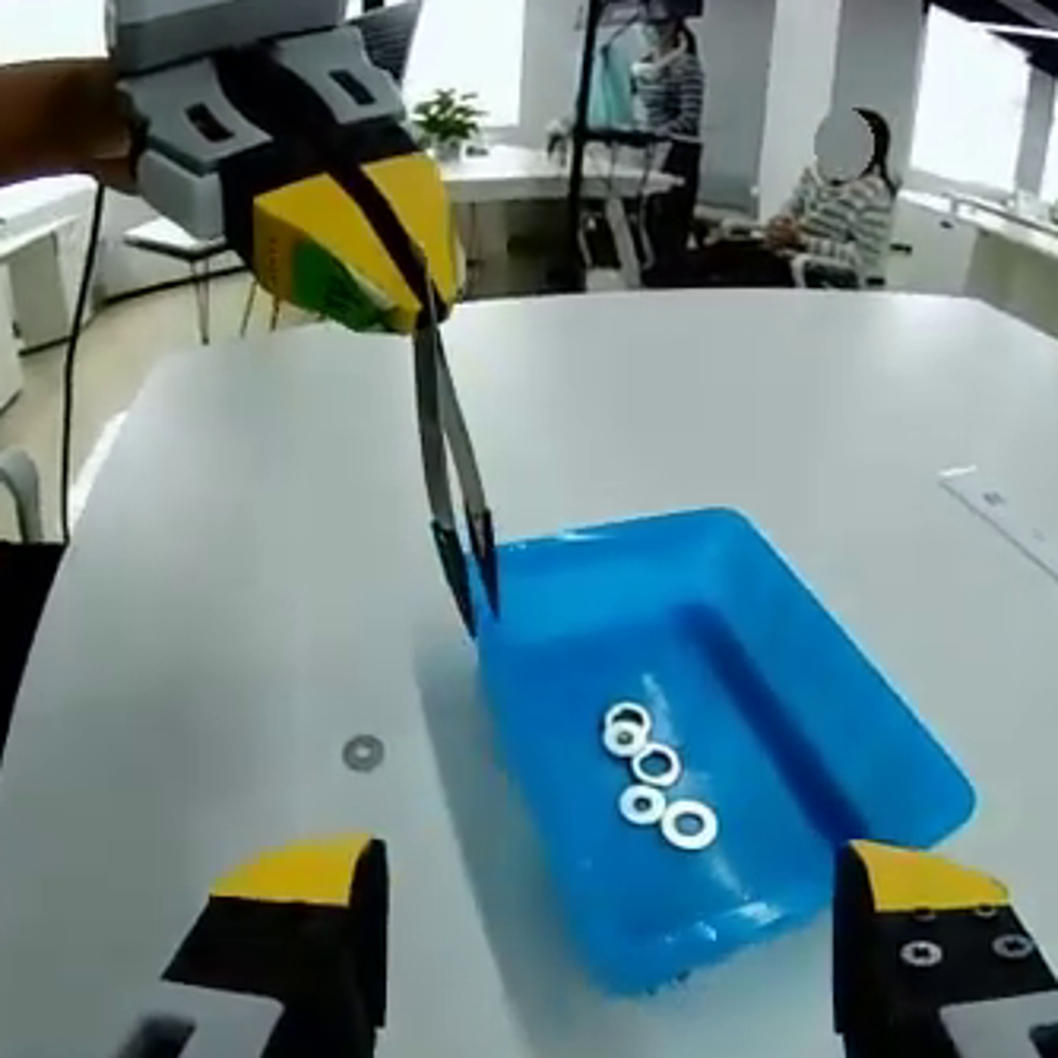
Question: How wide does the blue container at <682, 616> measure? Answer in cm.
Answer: It's about 12.9 centimetres across.

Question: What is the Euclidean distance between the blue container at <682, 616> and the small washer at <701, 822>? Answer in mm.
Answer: Approximately 105 millimetres.

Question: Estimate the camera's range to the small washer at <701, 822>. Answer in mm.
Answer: That's 218 millimetres.

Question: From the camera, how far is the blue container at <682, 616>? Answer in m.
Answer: That's 0.302 metres.

